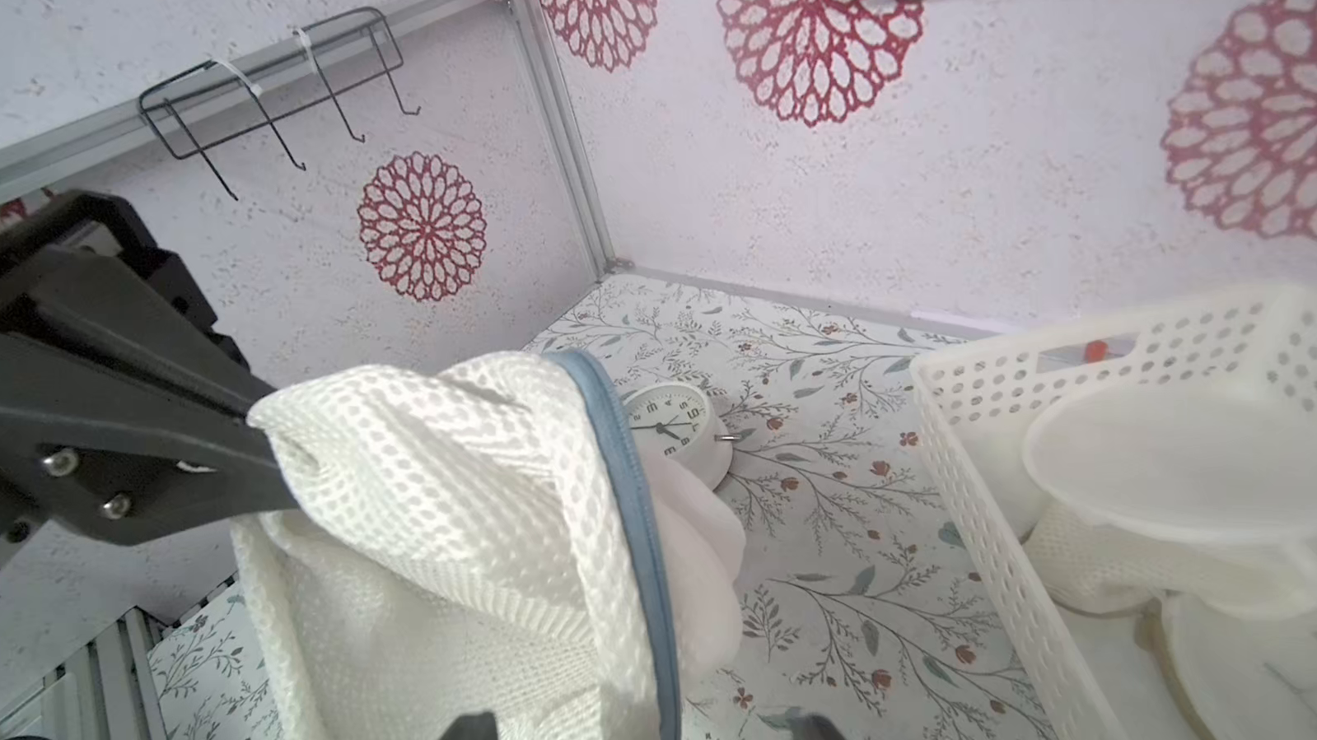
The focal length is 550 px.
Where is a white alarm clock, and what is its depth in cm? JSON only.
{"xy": [676, 426], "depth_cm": 50.4}
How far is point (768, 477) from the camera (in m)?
0.49
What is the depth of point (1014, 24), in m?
0.43
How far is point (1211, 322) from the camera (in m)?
0.39
